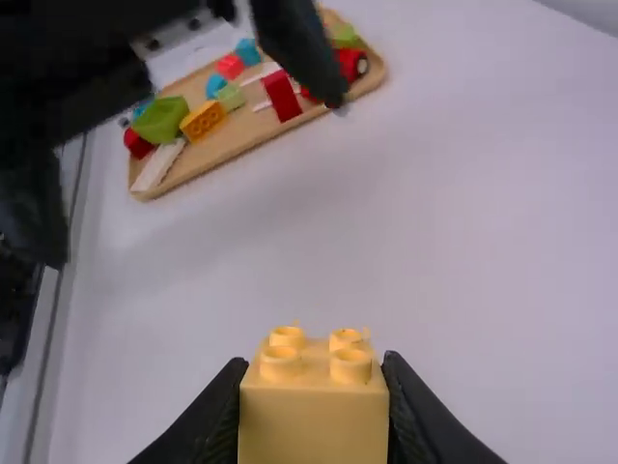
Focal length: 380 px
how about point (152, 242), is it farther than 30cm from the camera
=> yep
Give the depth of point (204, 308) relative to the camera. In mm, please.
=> 362mm
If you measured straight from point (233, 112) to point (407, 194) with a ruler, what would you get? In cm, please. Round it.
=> 31cm
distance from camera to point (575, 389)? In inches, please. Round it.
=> 9in
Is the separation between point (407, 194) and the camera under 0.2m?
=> nope
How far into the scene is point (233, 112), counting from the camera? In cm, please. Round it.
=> 55cm
